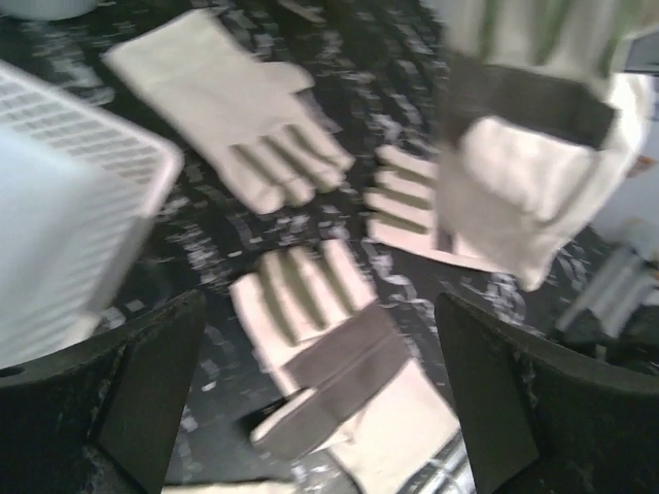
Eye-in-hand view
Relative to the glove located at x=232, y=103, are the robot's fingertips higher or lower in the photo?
lower
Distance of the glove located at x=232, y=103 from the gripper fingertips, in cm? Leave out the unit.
36.4
